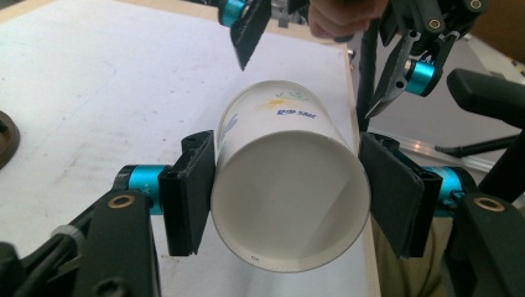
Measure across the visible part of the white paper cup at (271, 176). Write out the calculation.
True span ≈ 4.7 cm
Opposite edges: (216, 176), (365, 176)
Apparent span = 365 - 216 = 149 px
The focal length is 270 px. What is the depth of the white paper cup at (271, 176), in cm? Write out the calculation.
Depth = focal length × true span / apparent span = 270 × 4.7 / 149 = 8.5 cm
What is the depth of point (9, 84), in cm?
29.5
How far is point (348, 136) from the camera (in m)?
0.318
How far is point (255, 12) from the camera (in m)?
0.140
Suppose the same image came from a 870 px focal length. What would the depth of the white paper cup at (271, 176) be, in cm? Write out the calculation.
Depth = focal length × true span / apparent span = 870 × 4.7 / 149 = 27.4 cm
